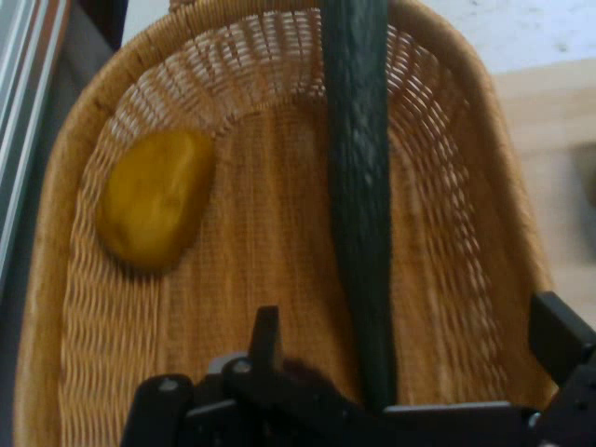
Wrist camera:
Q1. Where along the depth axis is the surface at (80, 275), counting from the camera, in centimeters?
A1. 33 centimeters

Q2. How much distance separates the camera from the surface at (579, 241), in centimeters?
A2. 34 centimeters

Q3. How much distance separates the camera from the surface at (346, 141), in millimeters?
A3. 300 millimeters

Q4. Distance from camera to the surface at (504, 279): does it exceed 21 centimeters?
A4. yes

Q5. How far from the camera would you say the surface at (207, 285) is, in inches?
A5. 14 inches

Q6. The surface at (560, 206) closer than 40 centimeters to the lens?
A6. yes

